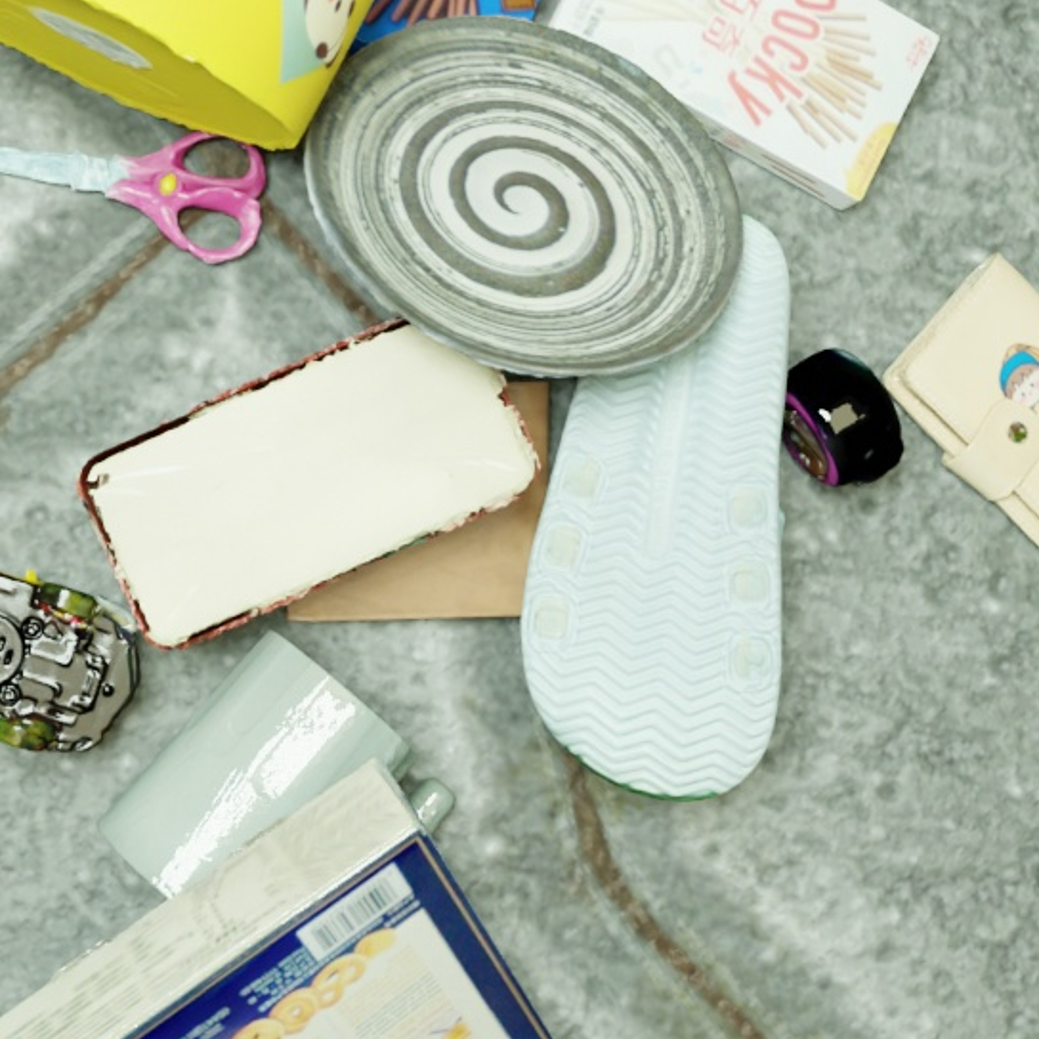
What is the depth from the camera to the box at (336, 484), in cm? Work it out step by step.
Opposite edges: (111, 566), (505, 387)
Physical span across the view ≈ 17.0 cm
Apparent span = sqrt((505 - 111)^2 + (566 - 387)^2) = 433 px
Focal length ≈ 1750 px
Distance = focal length * physical span / apparent span = 1750 * 17.0 / 433 = 68.7 cm
